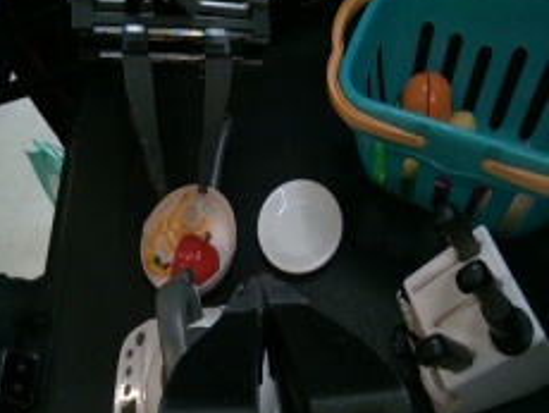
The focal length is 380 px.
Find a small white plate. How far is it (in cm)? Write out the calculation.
Pixel: (299, 223)
Endpoints: (258, 226), (342, 226)
Apparent span = 342 - 258 = 84 px
Actual span ~ 10.0 cm
Distance = focal length * actual span / apparent span = 380 * 10.0 / 84 = 45.2 cm
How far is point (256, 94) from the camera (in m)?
0.582
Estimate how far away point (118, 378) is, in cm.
41.5
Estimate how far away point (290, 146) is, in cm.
52.1
